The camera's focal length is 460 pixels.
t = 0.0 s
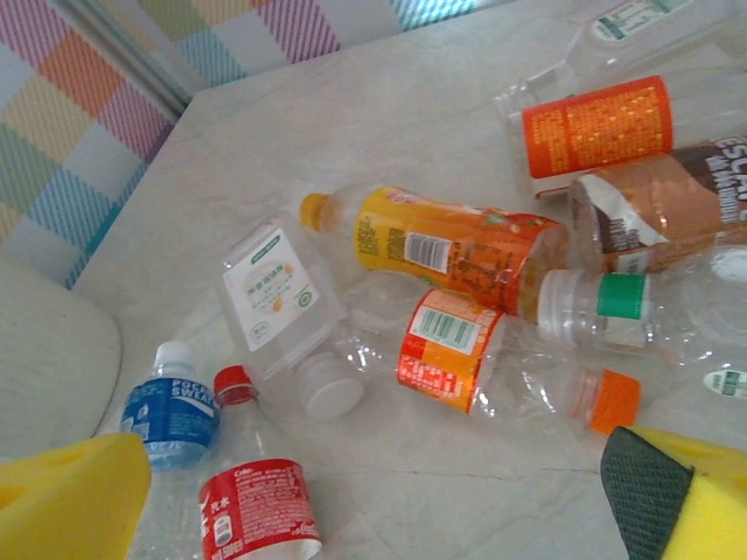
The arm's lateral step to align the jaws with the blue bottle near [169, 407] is 5.4 in left.
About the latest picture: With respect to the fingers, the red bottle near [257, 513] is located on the left.
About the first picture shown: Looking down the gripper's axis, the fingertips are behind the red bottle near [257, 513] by 3.6 in.
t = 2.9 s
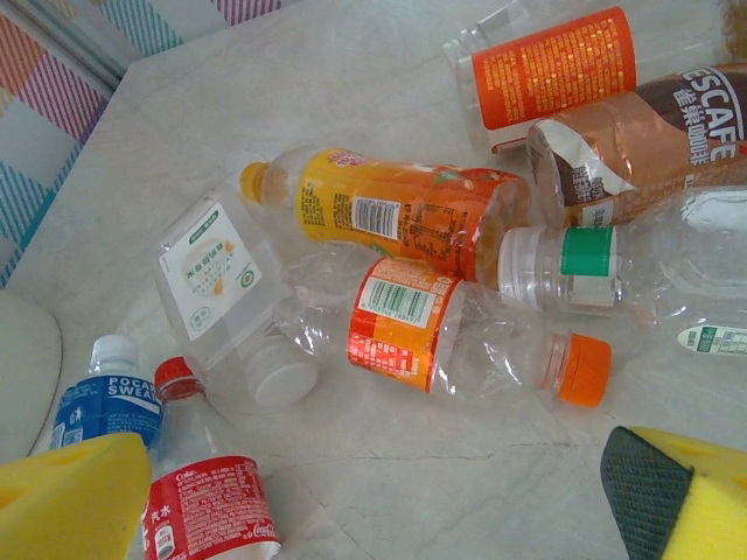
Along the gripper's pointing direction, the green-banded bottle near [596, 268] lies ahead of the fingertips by 4.1 in.
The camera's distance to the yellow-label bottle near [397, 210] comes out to 9.3 in.
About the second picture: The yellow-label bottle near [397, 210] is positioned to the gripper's right.
